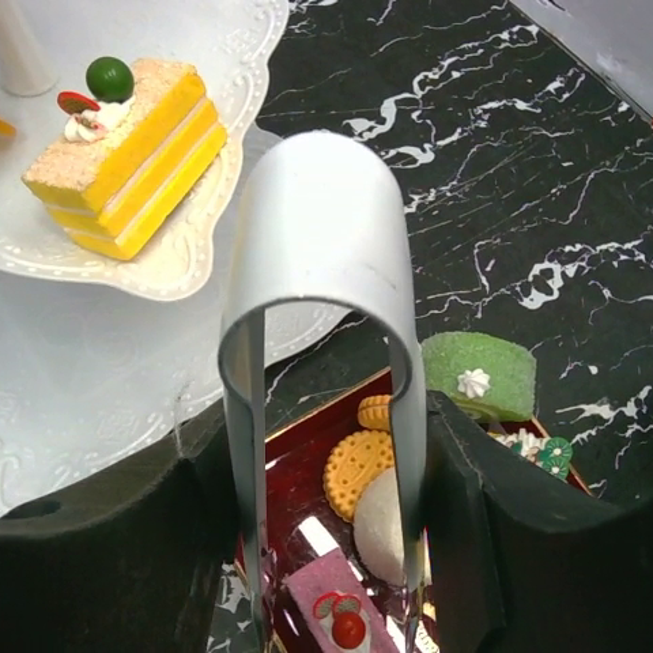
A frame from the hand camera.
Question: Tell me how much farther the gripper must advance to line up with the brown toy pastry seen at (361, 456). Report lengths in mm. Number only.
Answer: 62

